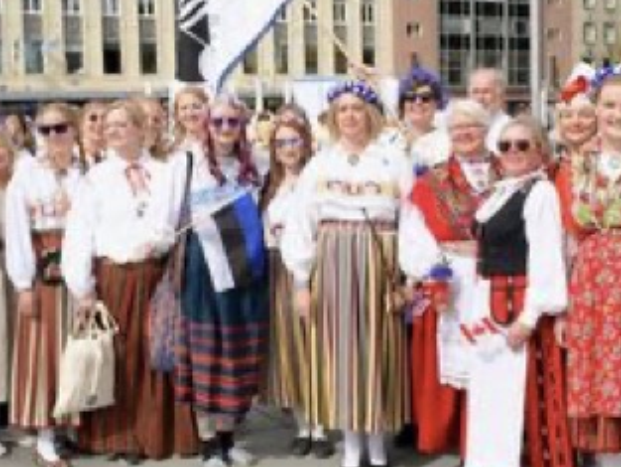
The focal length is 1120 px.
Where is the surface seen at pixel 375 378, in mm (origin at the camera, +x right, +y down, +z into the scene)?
(330, 720, 5629)

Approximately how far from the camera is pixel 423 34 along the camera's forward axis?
241ft

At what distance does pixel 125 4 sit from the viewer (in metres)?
60.7

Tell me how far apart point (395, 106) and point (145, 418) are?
2813 millimetres

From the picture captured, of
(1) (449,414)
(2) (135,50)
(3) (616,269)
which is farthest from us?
(2) (135,50)

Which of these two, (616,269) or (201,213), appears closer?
(616,269)

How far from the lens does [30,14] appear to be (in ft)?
191

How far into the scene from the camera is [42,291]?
6138 mm

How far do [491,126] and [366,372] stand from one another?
1.38 metres

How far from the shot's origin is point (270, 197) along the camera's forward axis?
6.20 metres

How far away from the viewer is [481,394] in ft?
16.2

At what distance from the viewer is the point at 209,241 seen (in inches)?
226

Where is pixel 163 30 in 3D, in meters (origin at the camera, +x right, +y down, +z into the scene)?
(-7.94, -11.04, 61.83)

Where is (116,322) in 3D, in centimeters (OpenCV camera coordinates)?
(-100, 46, 601)

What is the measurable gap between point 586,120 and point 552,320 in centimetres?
93

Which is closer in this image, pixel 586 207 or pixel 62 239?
pixel 586 207

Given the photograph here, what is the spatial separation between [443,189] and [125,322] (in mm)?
1961

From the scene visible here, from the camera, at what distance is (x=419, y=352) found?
570 cm

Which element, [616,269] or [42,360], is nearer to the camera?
[616,269]

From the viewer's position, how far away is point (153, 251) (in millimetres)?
5908

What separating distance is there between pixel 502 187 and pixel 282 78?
60.6m

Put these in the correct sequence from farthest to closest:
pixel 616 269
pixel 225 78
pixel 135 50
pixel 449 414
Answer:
1. pixel 135 50
2. pixel 225 78
3. pixel 449 414
4. pixel 616 269

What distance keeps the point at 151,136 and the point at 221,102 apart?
502 mm
